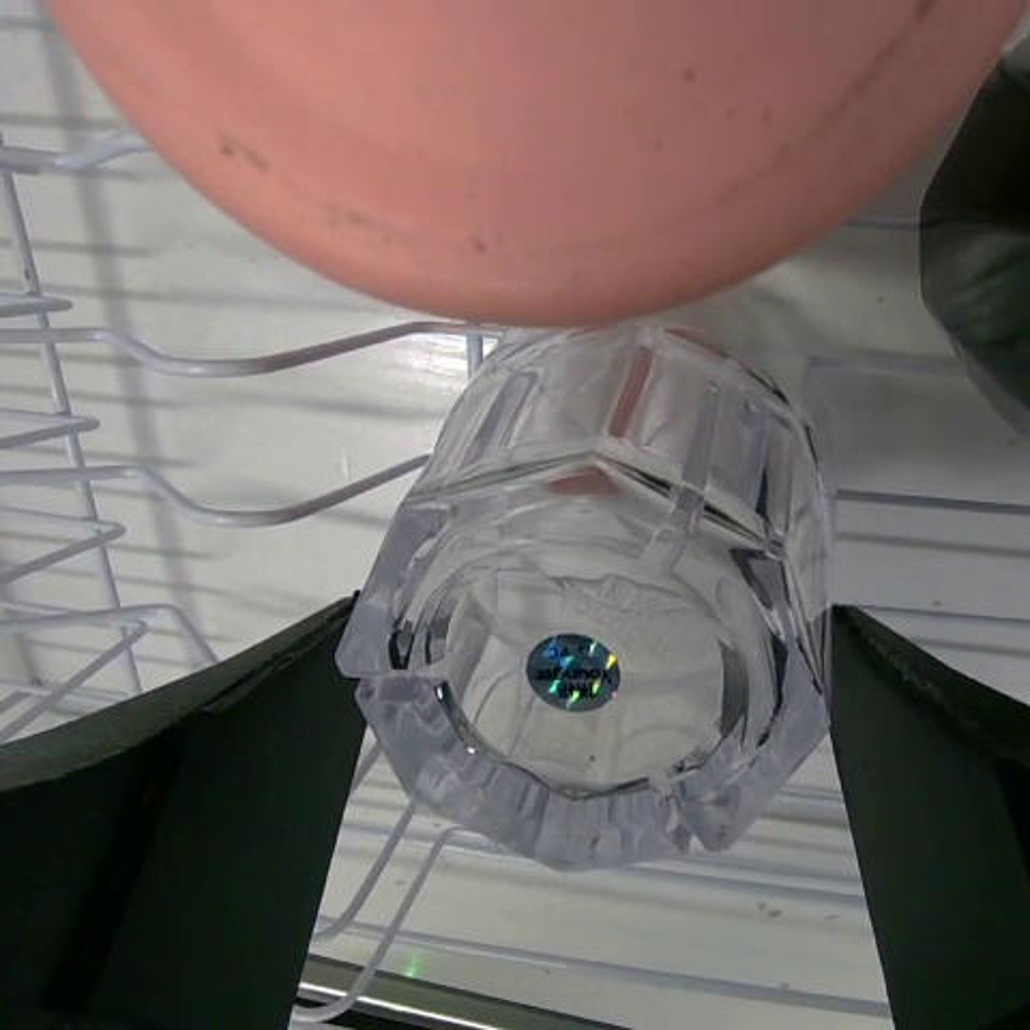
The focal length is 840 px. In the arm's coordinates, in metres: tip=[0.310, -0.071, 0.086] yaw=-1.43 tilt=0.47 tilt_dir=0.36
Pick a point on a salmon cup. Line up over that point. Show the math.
Salmon cup: at (528, 151)
Where the gripper would land: (598, 620)
Offset right in the image ≈ 0.009 m, after correcting for the viewing angle (in raw pixels, the point is left of the landing spot)
Offset up in the image ≈ 0.077 m
Image right, in the arm's axes = (cos(yaw), sin(yaw)) = (cos(-1.43), sin(-1.43)) = (0.140, -0.990)
Image up, in the arm's axes = (-sin(yaw), cos(yaw)) = (0.990, 0.140)
Move = offset right × image right + offset up × image up = 0.009 × (0.140, -0.990) + 0.077 × (0.990, 0.140) = (0.077, 0.002) m
Goal = tip + move = (0.310, -0.071) + (0.077, 0.002) = (0.387, -0.069) m
Length of the move = √(0.077² + 0.002²) = 0.077 m
Lined up before moving (within 0.02 m)? 0.077 ≥ 0.02, so no
